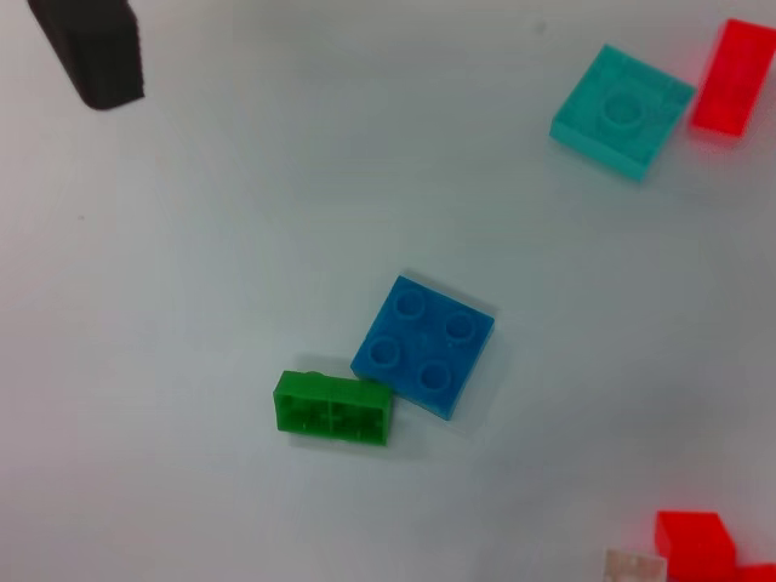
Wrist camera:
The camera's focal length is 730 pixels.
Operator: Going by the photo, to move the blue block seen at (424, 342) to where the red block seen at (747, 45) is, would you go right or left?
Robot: right
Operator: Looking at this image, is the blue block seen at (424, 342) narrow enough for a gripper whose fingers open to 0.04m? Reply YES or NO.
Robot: YES.
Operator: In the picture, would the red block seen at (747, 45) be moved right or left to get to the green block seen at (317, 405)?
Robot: left
